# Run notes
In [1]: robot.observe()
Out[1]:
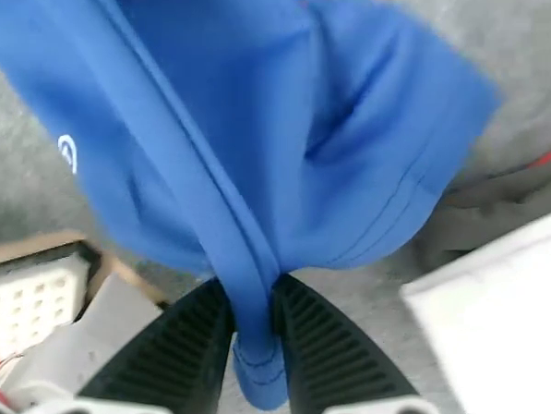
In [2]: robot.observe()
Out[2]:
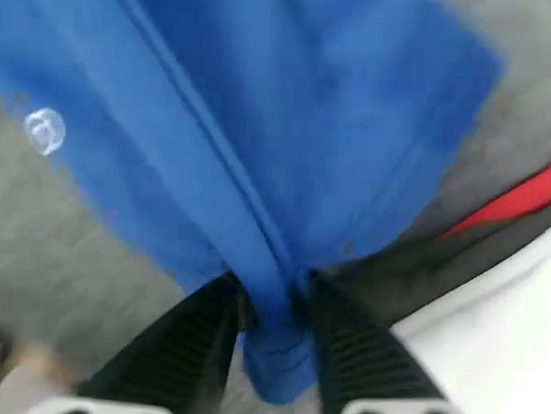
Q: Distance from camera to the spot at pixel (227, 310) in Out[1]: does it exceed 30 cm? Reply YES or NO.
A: NO
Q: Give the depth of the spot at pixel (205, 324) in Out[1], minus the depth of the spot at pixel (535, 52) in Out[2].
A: -10.4 cm
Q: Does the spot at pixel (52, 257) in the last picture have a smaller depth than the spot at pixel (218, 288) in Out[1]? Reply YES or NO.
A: NO
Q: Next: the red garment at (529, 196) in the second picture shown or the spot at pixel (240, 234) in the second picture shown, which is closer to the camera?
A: the spot at pixel (240, 234) in the second picture shown
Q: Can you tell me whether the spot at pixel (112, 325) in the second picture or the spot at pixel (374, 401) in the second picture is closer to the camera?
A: the spot at pixel (374, 401) in the second picture
